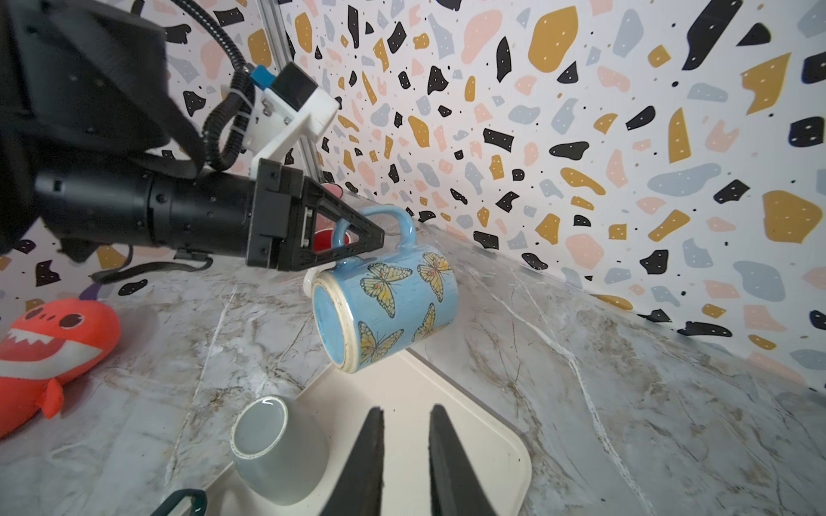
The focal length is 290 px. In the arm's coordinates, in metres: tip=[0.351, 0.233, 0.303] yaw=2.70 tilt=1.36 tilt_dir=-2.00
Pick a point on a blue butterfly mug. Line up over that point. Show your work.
Blue butterfly mug: at (385, 302)
Spot straight below the gripper: below the picture
Error right in the picture: about -0.022 m
Error up in the picture: about 0.110 m
Picture right, in the arm's axes = (cos(yaw), sin(yaw)) = (cos(2.70), sin(2.70)) = (-0.904, 0.427)
Picture up, in the arm's axes = (-sin(yaw), cos(yaw)) = (-0.427, -0.904)
Move = error right * picture right + error up * picture up = -0.022 * (-0.904, 0.427) + 0.110 * (-0.427, -0.904) = (-0.027, -0.109) m
New position = tip + move = (0.351, 0.233) + (-0.027, -0.109) = (0.324, 0.124) m
Distance to move = sqrt((-0.027)^2 + (-0.109)^2) = 0.112 m
Lined up to begin with (within 0.02 m)? 0.112 >= 0.02, so no
